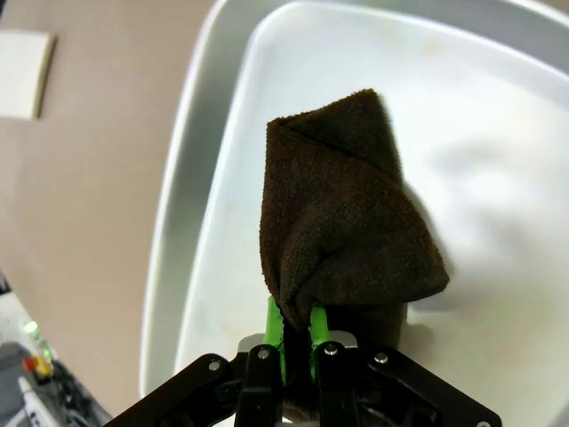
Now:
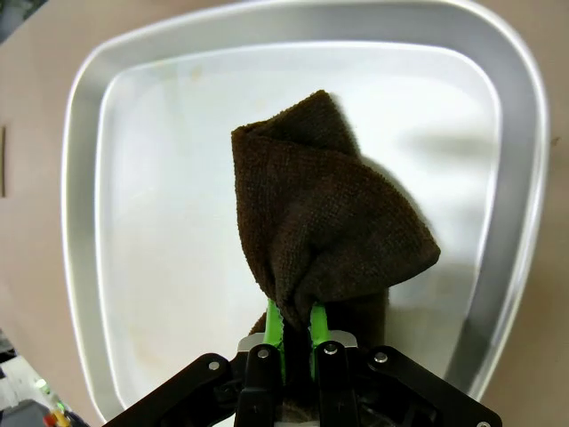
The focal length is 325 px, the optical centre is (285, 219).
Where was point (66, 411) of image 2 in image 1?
[52, 359]
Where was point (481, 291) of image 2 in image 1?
out of view
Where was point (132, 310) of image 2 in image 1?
[241, 311]
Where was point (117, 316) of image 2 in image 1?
[210, 312]
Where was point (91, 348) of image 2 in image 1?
[155, 343]
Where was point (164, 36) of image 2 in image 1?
out of view
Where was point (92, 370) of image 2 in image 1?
[149, 368]
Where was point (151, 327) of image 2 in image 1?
hidden
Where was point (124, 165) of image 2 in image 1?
hidden
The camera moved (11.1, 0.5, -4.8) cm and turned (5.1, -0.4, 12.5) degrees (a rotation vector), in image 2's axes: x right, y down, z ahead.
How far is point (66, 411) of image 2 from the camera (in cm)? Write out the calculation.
Match in image 1: (52, 359)
Lens distortion: too large to triangulate
Depth: about 62.8 cm
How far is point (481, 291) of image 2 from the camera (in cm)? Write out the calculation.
Match in image 1: out of view, so can't triangulate
Depth: about 12.6 cm
